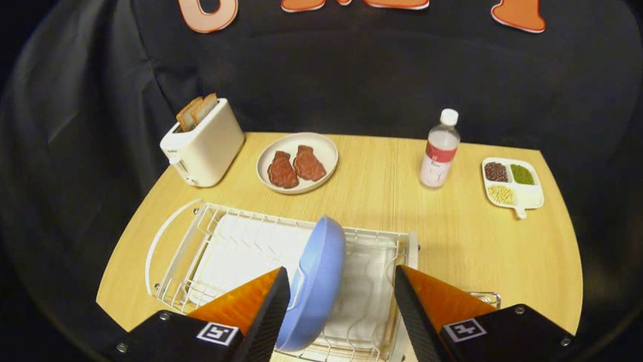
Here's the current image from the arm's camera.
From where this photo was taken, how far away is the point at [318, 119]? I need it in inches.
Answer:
27
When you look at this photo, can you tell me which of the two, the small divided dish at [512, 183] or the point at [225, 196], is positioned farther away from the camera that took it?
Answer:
point at [225, 196]
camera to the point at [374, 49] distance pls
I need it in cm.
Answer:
47
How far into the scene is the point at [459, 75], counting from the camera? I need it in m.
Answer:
0.45
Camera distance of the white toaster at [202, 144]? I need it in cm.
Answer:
49
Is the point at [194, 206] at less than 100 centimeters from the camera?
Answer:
Yes
